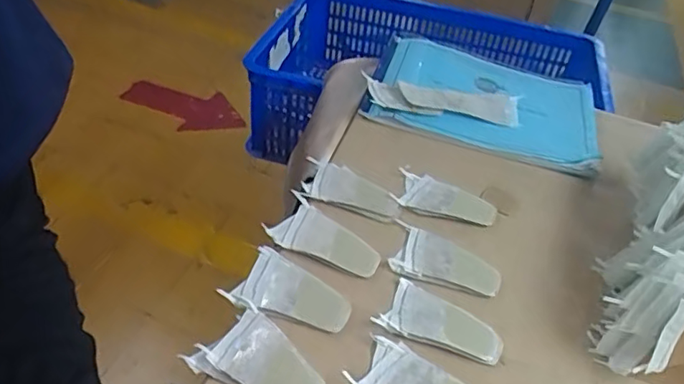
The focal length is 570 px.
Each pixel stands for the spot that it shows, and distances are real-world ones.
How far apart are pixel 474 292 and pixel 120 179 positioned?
1325mm

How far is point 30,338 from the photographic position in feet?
1.140

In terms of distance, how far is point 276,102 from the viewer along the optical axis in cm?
93.8

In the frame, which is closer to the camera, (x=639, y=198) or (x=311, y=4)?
(x=639, y=198)

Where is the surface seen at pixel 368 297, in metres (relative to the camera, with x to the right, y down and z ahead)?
(0.022, 0.091, 0.488)

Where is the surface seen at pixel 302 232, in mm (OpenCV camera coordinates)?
(-37, 38, 534)

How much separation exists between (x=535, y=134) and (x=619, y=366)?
304 mm

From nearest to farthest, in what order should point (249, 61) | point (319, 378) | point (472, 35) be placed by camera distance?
point (319, 378)
point (249, 61)
point (472, 35)

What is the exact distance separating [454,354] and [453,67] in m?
0.431

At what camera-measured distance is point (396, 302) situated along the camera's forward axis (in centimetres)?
48.8

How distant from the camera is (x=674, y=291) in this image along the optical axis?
0.416 m

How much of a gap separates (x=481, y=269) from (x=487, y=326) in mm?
65

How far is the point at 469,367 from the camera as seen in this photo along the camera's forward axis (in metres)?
0.446

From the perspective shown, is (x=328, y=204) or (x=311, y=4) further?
(x=311, y=4)

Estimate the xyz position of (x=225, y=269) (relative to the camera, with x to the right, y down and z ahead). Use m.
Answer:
(-0.272, 0.182, 1.327)

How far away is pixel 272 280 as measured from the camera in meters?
0.490

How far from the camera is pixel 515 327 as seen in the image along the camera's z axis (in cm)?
49.3

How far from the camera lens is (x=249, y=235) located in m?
1.422

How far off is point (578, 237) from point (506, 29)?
568mm

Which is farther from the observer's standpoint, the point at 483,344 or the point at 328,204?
the point at 328,204

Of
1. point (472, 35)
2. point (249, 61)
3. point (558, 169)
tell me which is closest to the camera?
point (558, 169)

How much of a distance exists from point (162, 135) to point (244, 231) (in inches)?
18.15

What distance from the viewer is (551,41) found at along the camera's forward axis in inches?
38.76
